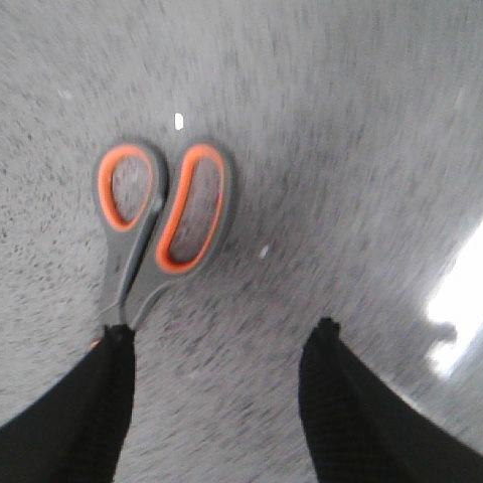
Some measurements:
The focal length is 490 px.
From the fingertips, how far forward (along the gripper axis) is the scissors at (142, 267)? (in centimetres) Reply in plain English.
The fingertips would draw even with the scissors at (142, 267) after a forward move of 12.7 centimetres.
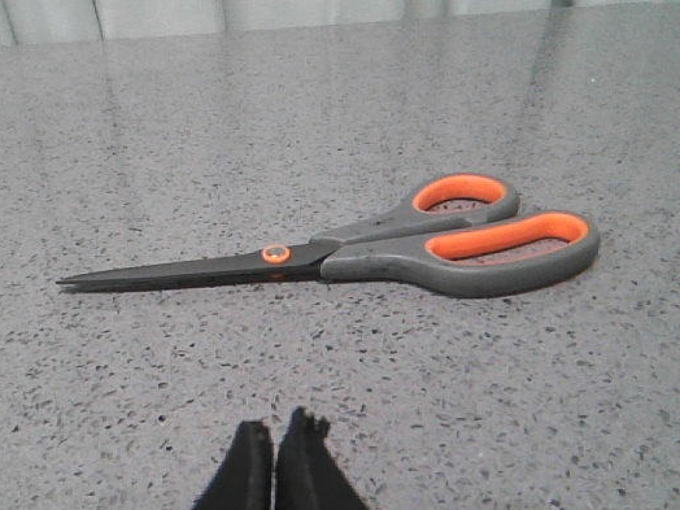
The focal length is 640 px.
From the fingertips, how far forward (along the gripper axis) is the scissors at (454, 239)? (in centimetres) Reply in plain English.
The fingertips would draw even with the scissors at (454, 239) after a forward move of 13.5 centimetres.
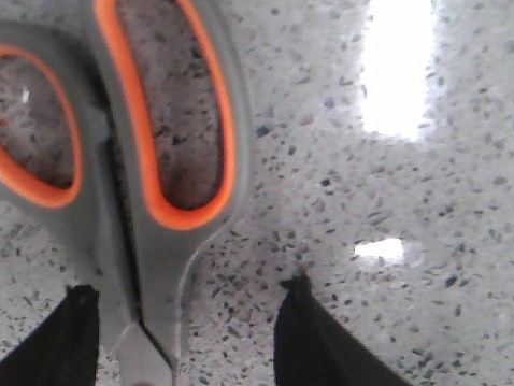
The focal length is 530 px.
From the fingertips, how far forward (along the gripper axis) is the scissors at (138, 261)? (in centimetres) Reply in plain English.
The fingertips would draw even with the scissors at (138, 261) after a forward move of 2.6 centimetres.
